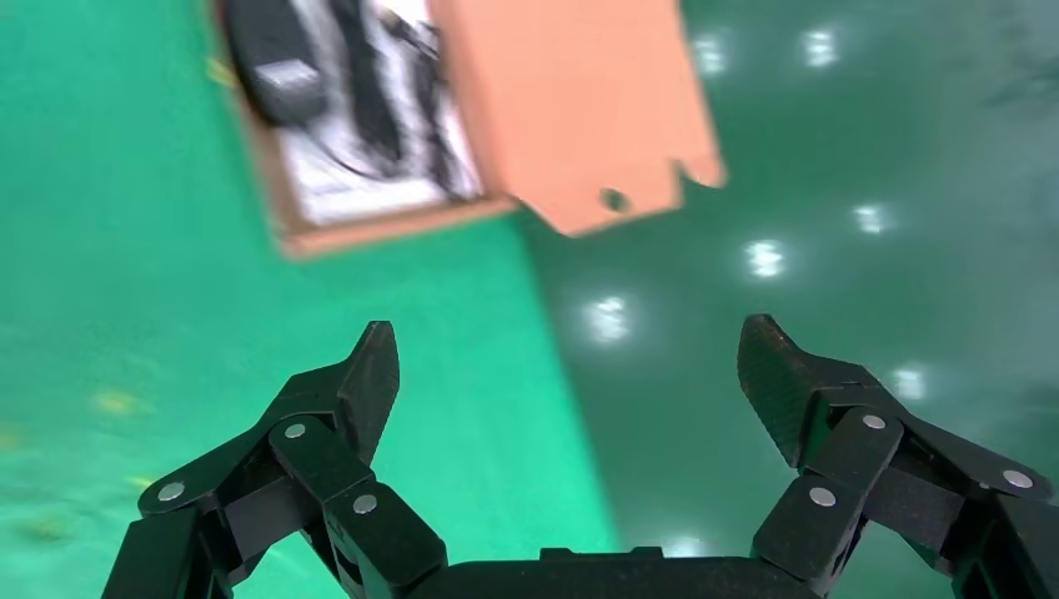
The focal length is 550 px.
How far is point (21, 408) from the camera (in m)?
0.322
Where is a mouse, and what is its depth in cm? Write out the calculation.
Position in the image: (270, 46)
Opposite edges: (236, 75), (311, 46)
Span in the image = √((311 - 236)² + (75 - 46)²) = 80 px
Real span ≈ 5.7 cm
Depth = focal length · real span / span in the image = 550 · 5.7 / 80 = 39.2 cm
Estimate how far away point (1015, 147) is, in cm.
95.4
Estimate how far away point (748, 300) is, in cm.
64.8
